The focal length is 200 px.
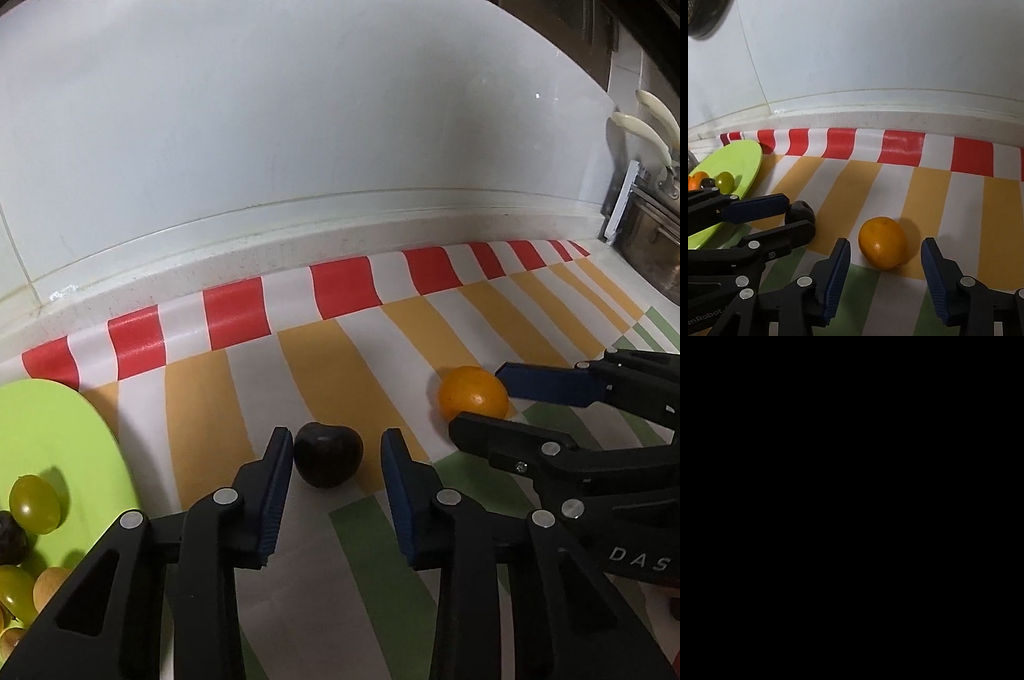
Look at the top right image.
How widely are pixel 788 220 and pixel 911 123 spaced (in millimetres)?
150

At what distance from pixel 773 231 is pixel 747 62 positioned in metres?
0.255

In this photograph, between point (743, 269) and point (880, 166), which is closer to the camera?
point (743, 269)

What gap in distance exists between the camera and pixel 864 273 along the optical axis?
0.410ft

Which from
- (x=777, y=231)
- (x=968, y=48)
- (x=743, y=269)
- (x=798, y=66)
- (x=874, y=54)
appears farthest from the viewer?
(x=798, y=66)

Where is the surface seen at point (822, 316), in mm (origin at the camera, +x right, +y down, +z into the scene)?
(-14, 53, 58)

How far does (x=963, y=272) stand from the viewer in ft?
0.351

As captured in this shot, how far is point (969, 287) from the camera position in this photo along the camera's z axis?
0.060m

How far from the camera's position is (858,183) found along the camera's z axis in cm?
19.4

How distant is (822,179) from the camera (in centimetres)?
20.9

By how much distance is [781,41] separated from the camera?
0.203 metres

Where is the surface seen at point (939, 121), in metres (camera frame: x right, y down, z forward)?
(0.082, -0.048, 0.188)

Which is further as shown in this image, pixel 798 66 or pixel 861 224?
pixel 798 66

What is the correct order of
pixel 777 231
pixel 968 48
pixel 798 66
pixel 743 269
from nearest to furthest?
pixel 743 269, pixel 777 231, pixel 968 48, pixel 798 66

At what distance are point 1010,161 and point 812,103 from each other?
23.8cm

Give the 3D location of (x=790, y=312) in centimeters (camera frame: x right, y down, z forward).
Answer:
(-2.5, 4.9, 5.5)

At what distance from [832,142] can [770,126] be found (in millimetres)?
115

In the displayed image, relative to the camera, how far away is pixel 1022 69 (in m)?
0.127

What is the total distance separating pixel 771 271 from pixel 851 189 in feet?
0.339

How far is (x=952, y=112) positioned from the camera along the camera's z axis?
7.04 inches

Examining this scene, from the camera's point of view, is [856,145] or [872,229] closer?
[872,229]

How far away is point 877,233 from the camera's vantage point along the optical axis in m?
0.120

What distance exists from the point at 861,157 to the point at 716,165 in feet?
0.842
